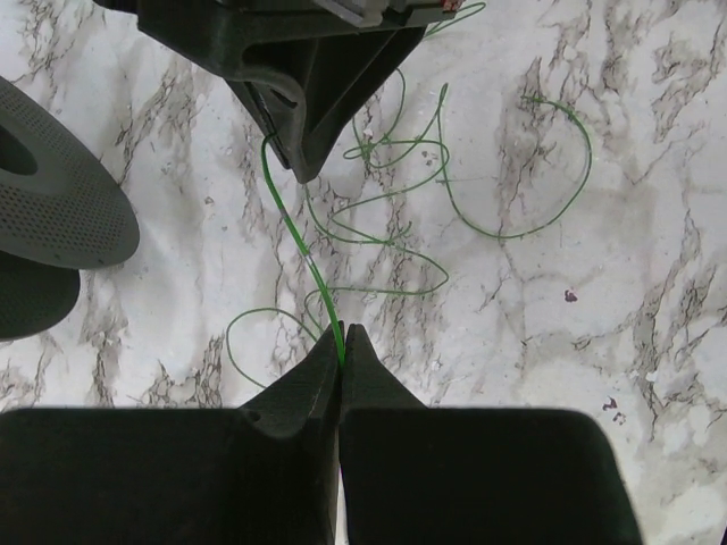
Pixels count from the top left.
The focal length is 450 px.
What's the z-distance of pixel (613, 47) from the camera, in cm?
30.9cm
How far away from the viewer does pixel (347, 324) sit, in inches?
13.1in
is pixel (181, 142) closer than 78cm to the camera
yep
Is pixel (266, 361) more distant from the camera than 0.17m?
yep
